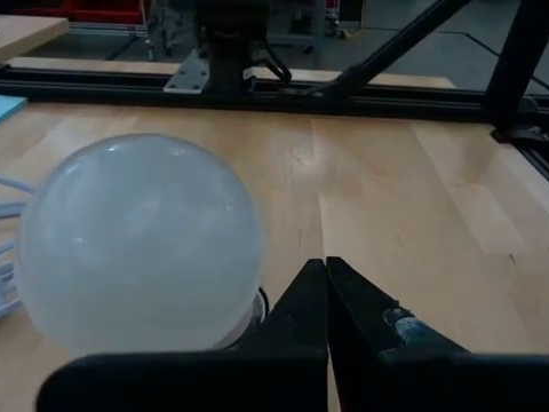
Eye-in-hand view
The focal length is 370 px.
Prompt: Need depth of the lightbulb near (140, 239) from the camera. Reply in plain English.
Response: The lightbulb near (140, 239) is at a depth of 96 millimeters.

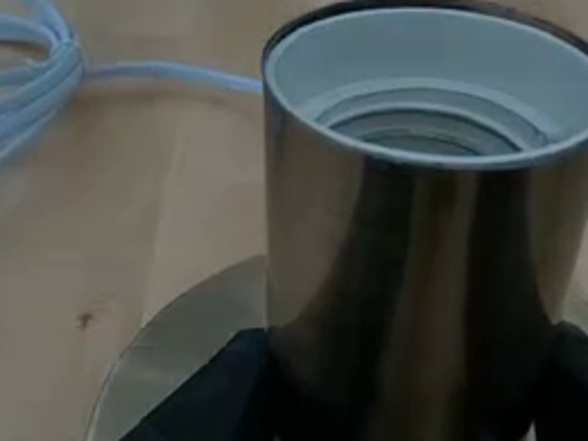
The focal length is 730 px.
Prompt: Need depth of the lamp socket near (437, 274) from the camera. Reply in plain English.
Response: The lamp socket near (437, 274) is at a depth of 73 millimeters.

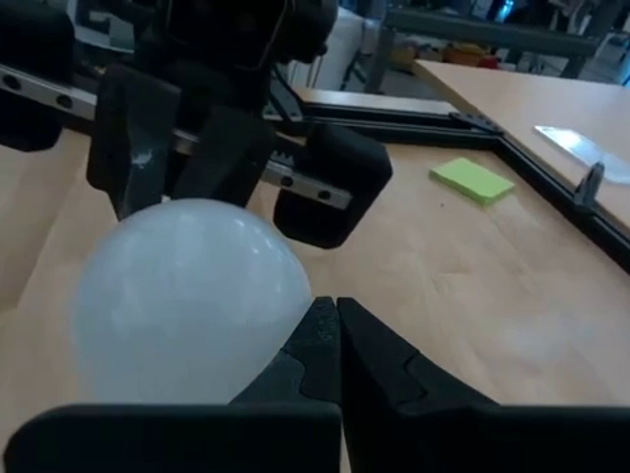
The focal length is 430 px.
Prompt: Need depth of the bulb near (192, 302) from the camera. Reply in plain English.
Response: The bulb near (192, 302) is at a depth of 99 millimeters.

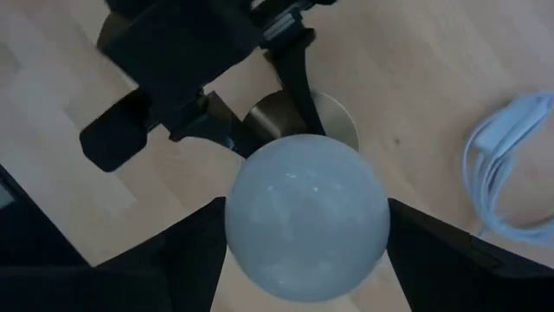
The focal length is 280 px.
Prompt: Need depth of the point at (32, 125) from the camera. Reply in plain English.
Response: The point at (32, 125) is at a depth of 337 millimeters.

